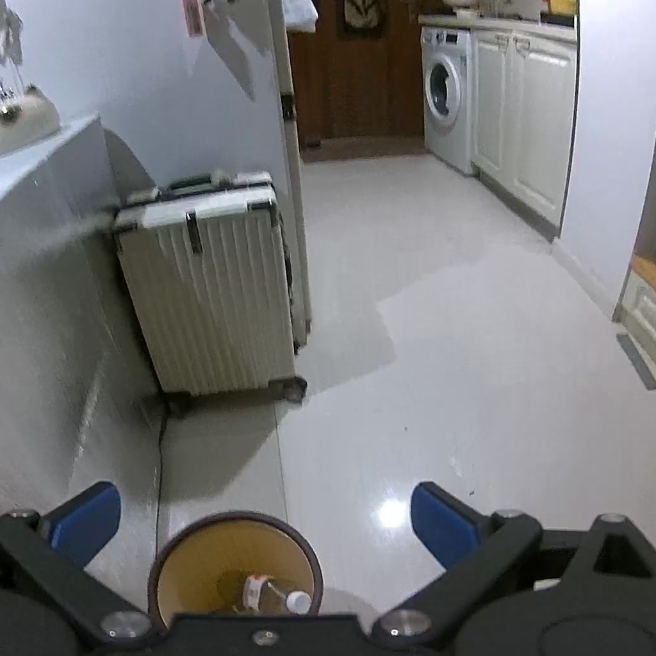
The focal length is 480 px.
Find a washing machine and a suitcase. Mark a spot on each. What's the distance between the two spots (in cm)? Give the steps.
Washing machine: at (446, 47), depth ≈ 203.9 cm
Suitcase: at (204, 258), depth ≈ 95.9 cm
Gap across the image ≈ 189.1 cm
Depth gap = 203.9 − 95.9 = 108.0 cm
Distance = √(gap across the image² + depth gap²) = √(189.1² + 108.0²) = 217.8 cm
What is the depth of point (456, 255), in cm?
171.8
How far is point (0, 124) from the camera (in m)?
0.740
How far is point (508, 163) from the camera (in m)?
1.880
